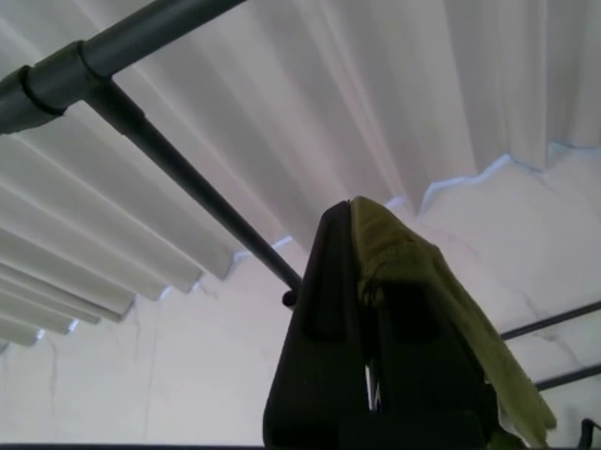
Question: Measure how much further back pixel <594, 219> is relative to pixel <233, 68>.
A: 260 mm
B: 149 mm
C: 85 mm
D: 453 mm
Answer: B

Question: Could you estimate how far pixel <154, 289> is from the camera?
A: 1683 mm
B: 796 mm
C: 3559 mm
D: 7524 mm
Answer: A

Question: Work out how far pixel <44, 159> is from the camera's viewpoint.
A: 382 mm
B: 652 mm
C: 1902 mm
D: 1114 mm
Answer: D

